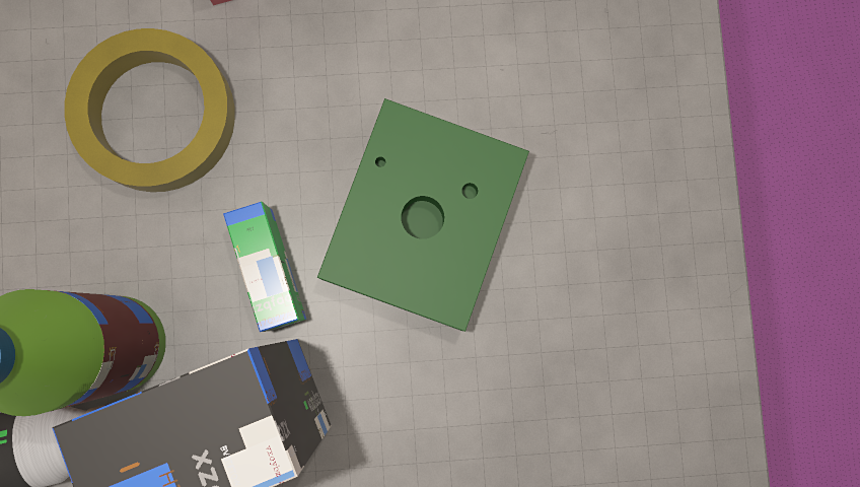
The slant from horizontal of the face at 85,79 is 0 deg.
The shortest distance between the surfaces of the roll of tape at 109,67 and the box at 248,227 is 39 mm.
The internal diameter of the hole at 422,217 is 28 mm.
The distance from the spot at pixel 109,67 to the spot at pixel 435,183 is 231 mm.
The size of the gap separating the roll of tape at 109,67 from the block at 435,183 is 93 mm.
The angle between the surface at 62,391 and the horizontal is 63 deg.
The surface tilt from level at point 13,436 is 23 deg.
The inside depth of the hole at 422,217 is 22 mm.
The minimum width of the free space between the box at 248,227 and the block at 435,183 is 18 mm.
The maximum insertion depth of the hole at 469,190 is 12 mm.
